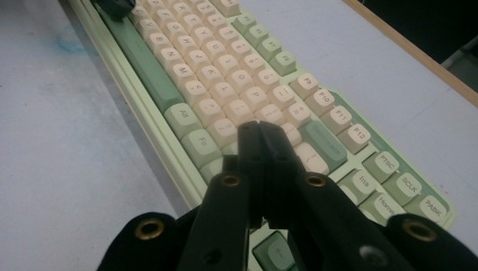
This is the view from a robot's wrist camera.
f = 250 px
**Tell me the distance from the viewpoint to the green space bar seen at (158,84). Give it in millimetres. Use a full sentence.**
The camera is separated from the green space bar seen at (158,84) by 170mm.

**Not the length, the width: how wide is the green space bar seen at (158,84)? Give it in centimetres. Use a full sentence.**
Edge to edge, the green space bar seen at (158,84) spans 1.7cm.

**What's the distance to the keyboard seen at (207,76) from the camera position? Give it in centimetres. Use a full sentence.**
Looking through the camera, the keyboard seen at (207,76) is about 18.3cm away.

